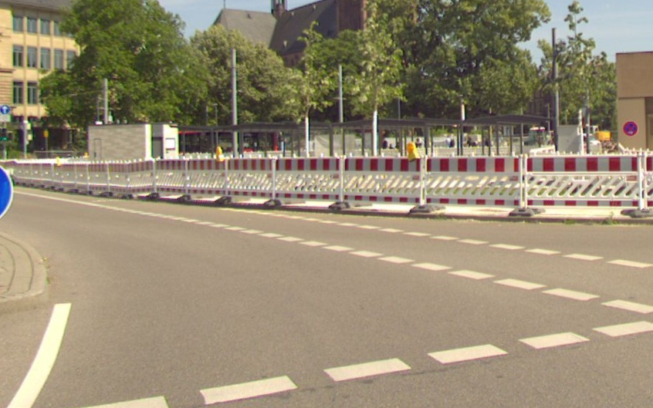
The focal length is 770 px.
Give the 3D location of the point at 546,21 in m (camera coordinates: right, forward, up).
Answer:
(21.32, 71.20, 17.10)

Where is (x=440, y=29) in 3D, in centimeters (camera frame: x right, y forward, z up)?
(1118, 7394, 1660)

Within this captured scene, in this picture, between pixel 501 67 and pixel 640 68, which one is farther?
pixel 501 67

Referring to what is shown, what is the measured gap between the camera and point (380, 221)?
47.0ft

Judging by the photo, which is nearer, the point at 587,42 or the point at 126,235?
the point at 126,235

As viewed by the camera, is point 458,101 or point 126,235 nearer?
point 126,235

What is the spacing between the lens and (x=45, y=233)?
13498 mm

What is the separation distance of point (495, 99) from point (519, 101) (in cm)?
478

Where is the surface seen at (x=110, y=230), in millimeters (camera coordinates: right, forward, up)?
(-3503, 13866, -373)

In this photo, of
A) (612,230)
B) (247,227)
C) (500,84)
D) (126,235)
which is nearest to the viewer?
(612,230)

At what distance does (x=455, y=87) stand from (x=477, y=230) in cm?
6464

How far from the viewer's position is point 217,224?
14.2 m

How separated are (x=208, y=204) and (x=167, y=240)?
28.2ft

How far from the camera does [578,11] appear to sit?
21840 mm

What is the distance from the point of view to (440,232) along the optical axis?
11.7m

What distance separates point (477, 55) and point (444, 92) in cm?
473

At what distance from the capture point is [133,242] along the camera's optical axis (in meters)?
11.8

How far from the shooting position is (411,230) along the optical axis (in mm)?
12230

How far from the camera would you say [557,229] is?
11.7 meters

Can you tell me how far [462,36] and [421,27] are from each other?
5.14m

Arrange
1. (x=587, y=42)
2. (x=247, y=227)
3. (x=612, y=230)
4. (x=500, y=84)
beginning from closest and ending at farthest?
(x=612, y=230), (x=247, y=227), (x=587, y=42), (x=500, y=84)

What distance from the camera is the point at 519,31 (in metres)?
73.1

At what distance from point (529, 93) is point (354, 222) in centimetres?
6453
